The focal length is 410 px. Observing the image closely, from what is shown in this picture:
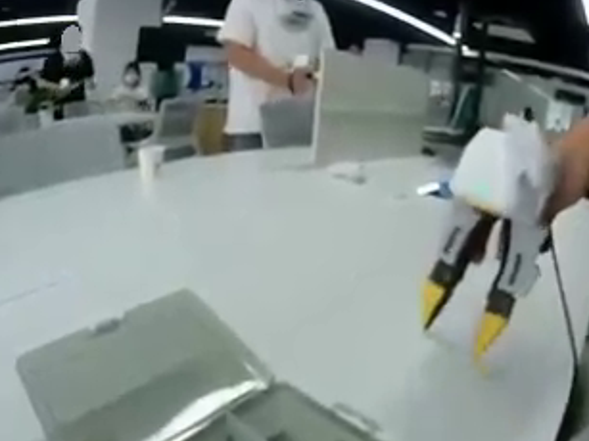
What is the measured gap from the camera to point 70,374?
0.242 m

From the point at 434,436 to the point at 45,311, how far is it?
44.5cm

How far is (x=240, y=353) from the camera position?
0.301 meters

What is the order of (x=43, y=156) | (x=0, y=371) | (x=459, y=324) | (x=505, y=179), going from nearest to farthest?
1. (x=505, y=179)
2. (x=0, y=371)
3. (x=459, y=324)
4. (x=43, y=156)

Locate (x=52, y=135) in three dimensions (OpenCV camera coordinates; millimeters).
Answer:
(-693, -270, 1006)

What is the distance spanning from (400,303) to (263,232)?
0.947ft

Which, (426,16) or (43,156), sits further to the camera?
(426,16)

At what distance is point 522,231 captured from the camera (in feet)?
0.962

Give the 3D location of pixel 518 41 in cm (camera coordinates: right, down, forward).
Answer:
(286.3, -255.2, 449.9)

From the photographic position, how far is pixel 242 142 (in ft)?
5.489

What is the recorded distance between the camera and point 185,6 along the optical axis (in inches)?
174.43

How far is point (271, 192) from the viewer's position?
945 millimetres

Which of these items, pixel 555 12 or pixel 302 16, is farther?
pixel 555 12

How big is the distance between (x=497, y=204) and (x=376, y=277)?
30.7 centimetres

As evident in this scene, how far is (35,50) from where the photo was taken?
13.587 feet

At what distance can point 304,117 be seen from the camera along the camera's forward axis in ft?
5.393

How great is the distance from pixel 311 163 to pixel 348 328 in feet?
3.165

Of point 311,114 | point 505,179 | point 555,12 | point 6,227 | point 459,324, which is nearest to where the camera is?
point 505,179

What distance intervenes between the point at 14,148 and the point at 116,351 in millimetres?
968

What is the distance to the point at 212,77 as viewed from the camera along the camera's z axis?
479.2 centimetres

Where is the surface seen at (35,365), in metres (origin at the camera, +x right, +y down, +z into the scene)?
(-0.188, 0.092, 0.234)

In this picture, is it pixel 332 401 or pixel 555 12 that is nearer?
pixel 332 401

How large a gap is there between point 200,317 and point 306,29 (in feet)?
4.897
